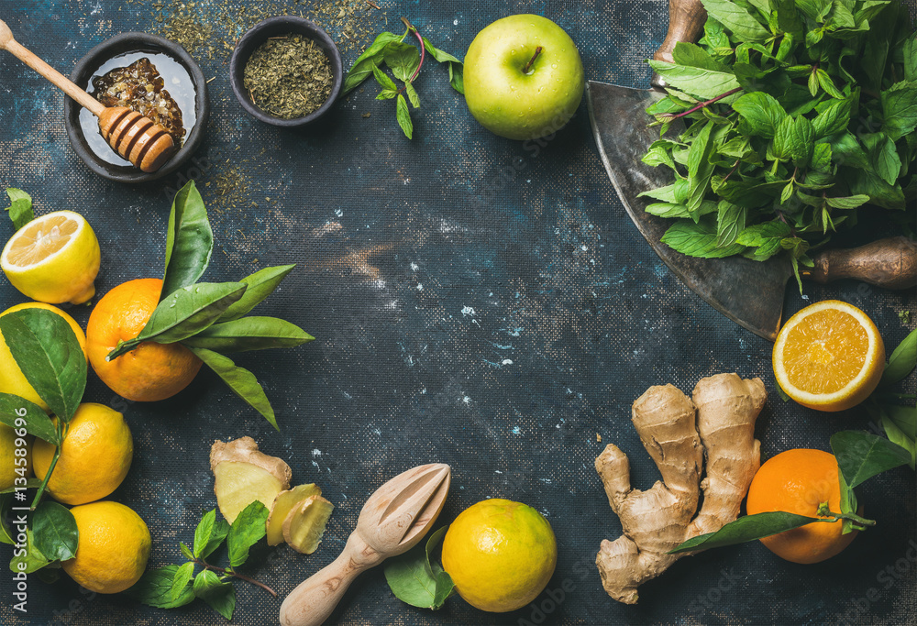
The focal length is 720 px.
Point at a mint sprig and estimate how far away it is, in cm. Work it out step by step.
Position in the image: (209, 574)
Edges: (149, 605), (266, 521)
Size in the image = √((266 − 149)² + (605 − 521)²) = 144 px
Physical size ≈ 9.1 cm
Distance from the camera = focal length × physical size ÷ size in the image = 720 × 9.1 ÷ 144 = 45.5 cm
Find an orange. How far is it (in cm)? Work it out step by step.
Position in the image: (147, 356)
Edges: (108, 291), (164, 399)
Size in the image = √((164 − 108)² + (399 − 291)²) = 122 px
Physical size ≈ 7.1 cm
Distance from the camera = focal length × physical size ÷ size in the image = 720 × 7.1 ÷ 122 = 41.9 cm
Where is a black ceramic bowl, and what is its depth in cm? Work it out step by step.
Position in the image: (121, 59)
Edges: (90, 169), (180, 46)
Size in the image = √((180 − 90)² + (169 − 46)²) = 152 px
Physical size ≈ 9.5 cm
Distance from the camera = focal length × physical size ÷ size in the image = 720 × 9.5 ÷ 152 = 45.0 cm
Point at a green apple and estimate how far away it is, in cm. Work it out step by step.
Position in the image: (523, 78)
Edges: (521, 15), (525, 138)
Size in the image = √((525 − 521)² + (138 − 15)²) = 123 px
Physical size ≈ 7.4 cm
Distance from the camera = focal length × physical size ÷ size in the image = 720 × 7.4 ÷ 123 = 43.3 cm
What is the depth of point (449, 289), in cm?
47.5
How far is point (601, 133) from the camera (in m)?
0.472
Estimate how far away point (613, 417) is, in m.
0.473
